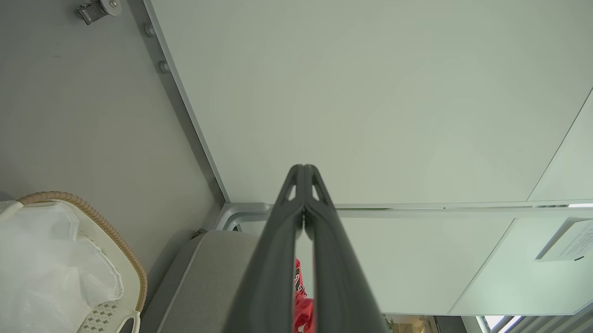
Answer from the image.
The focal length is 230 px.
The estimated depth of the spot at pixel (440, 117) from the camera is 26 in.
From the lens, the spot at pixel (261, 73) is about 25 in away.
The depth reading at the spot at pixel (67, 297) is 15 in.
